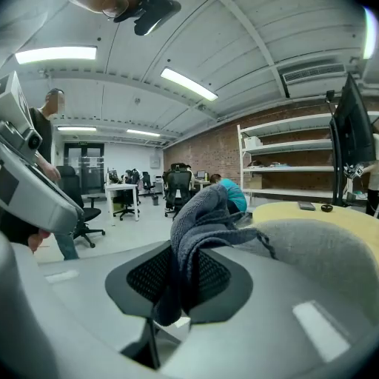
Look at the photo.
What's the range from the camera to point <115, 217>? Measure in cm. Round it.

227cm

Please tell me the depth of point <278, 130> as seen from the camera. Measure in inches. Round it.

75in

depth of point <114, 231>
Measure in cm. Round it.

164cm

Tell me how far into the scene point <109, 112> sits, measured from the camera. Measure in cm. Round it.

242cm

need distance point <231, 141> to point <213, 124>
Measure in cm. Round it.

92cm

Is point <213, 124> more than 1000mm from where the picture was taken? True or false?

true

